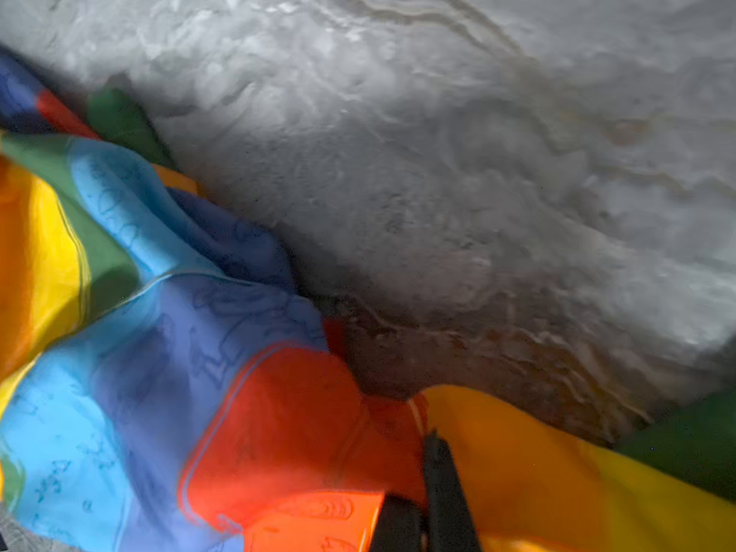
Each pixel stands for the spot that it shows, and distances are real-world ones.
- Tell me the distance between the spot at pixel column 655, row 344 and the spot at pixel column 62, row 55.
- 32.6 cm
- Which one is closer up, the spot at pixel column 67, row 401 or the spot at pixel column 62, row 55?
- the spot at pixel column 67, row 401
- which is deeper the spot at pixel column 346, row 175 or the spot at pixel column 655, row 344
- the spot at pixel column 346, row 175
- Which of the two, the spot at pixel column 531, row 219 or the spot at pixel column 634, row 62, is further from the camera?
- the spot at pixel column 531, row 219
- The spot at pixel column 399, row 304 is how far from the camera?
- 16.6 cm
